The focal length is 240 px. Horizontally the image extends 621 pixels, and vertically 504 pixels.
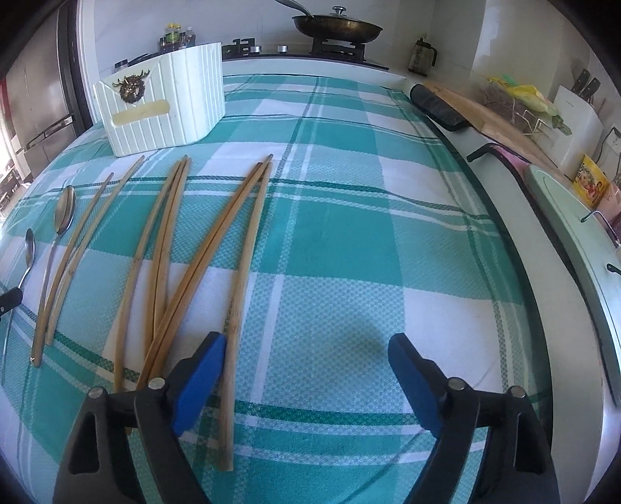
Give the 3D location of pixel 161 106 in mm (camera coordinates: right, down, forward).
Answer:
(-165, -184, 186)

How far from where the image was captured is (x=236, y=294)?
0.133 meters

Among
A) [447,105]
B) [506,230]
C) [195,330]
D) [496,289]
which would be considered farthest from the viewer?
[447,105]

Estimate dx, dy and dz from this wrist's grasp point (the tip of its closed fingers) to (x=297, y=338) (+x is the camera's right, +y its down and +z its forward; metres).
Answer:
(-0.006, 0.000, -0.008)

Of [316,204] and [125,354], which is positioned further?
[316,204]

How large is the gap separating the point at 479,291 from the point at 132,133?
0.401 m

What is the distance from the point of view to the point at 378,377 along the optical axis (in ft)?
0.363

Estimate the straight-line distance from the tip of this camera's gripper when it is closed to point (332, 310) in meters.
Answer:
0.019

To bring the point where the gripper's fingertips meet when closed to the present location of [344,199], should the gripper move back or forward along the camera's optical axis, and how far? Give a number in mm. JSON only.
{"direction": "forward", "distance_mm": 58}

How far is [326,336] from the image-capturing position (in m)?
0.123

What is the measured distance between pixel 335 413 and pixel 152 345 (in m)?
0.102

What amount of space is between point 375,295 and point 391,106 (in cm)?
44.4

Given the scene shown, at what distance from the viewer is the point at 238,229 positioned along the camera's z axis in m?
0.161

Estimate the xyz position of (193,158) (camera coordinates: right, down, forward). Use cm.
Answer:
(-12.3, -11.9, 21.8)

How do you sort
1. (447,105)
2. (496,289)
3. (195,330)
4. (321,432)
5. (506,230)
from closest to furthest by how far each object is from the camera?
(321,432)
(195,330)
(496,289)
(506,230)
(447,105)

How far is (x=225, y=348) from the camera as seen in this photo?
113mm

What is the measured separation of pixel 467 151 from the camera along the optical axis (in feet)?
0.753

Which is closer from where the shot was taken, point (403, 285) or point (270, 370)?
point (270, 370)

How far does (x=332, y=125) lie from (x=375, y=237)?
205 millimetres

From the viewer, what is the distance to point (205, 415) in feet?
0.307

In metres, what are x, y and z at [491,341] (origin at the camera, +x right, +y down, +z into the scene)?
(0.124, 0.050, 0.119)

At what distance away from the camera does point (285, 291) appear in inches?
5.38

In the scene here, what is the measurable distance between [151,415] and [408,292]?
14.5 centimetres

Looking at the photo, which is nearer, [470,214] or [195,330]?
[195,330]

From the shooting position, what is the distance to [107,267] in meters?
0.134

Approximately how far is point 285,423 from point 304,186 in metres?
0.173

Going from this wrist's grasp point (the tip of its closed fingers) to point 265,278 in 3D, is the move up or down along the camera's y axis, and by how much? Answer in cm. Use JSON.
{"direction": "up", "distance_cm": 3.0}
